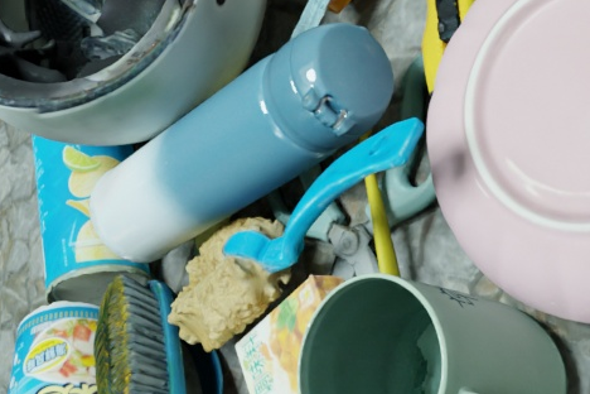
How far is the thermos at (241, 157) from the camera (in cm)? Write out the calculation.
Edges: (103, 240), (383, 48)
Real span across the view ≈ 19.0 cm
Apparent span = √((383 − 103)² + (240 − 48)²) = 340 px
Focal length ≈ 1160 px
Distance = focal length × real span / apparent span = 1160 × 19.0 / 340 = 64.8 cm
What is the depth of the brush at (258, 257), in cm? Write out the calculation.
Edges: (171, 311), (410, 159)
Real span across the view ≈ 14.7 cm
Apparent span = √((410 − 171)² + (311 − 159)²) = 283 px
Distance = focal length × real span / apparent span = 1160 × 14.7 / 283 = 60.3 cm
